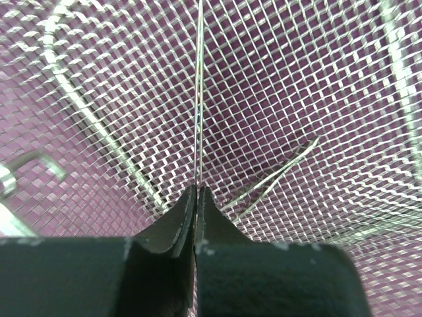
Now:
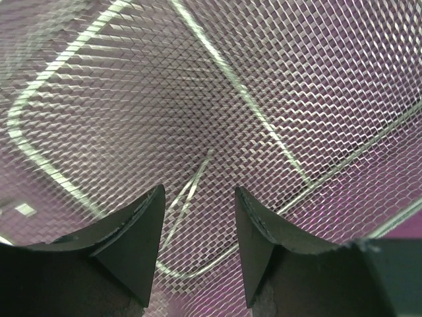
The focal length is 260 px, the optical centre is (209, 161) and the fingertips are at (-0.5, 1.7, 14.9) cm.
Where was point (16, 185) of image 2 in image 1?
[49, 128]
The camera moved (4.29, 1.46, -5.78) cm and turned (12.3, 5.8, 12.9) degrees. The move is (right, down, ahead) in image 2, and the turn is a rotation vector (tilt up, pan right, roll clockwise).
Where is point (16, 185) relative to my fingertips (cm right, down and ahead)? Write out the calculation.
Match in image 1: (49, 128)
Lens distortion: small
Without the rotation = (49, 128) rotated by (-12.3, -5.8, -12.9) degrees = (11, 226)
Disparity in y = 226 - 185 = 41 px
Pixels from centre = 226 - 161 = 65 px
Depth = (focal length · move down - pixels from centre · move ahead) / disparity = (260 · 1.46 - 65 · (-5.78)) / 41 = (379.6 - (-375.7)) / 41 = 755.3 / 41 = 18.4 cm
Right of the camera ≈ -13.9 cm
Down from the camera ≈ 1.7 cm
From the fingertips = (right, down, depth) - fingertips = (-13.9, 1.7, 18.4) - (-0.5, 1.7, 14.9) = (-13.4, 0.0, 3.5) cm
If I closed now, would that point be between the fingertips? no
